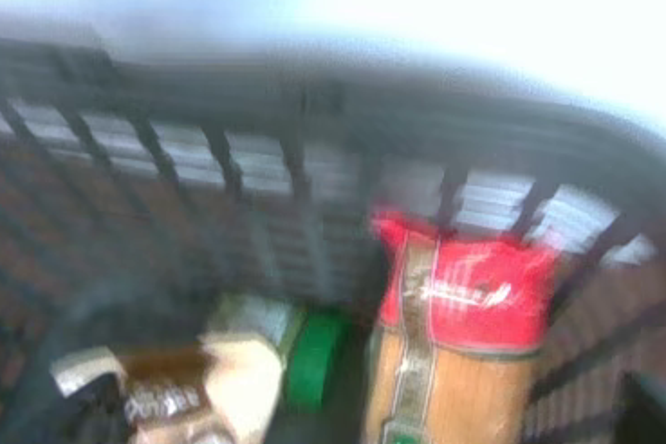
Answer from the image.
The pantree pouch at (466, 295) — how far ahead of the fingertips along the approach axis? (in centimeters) ~15.1 centimeters
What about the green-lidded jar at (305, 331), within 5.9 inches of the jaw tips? no
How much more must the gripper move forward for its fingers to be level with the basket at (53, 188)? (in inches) ~9.4 inches
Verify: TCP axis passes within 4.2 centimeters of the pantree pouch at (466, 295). no
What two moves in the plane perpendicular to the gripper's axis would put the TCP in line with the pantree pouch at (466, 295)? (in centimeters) 4.0 centimeters to the right and 8.4 centimeters down
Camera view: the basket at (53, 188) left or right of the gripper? left
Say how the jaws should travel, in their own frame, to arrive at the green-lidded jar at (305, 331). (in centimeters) 4.8 centimeters to the left, 18.0 centimeters down and 24.6 centimeters forward
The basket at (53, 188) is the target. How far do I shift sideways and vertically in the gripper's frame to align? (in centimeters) 19.2 centimeters to the left and 7.2 centimeters down
